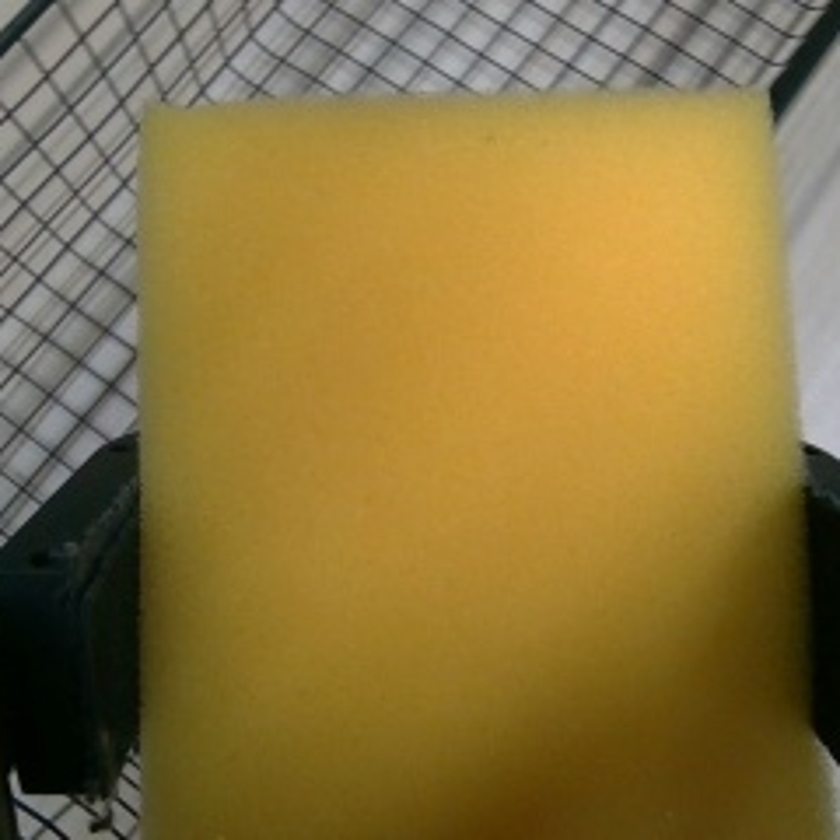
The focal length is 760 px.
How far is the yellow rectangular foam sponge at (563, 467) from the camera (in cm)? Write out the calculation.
True span ~ 6.7 cm
Edge pixels: (141, 467), (799, 467)
Apparent span = 799 - 141 = 658 px
Depth = focal length * true span / apparent span = 760 * 6.7 / 658 = 7.7 cm
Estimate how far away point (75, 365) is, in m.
0.228
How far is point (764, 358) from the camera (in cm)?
7.7
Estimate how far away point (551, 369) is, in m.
0.075
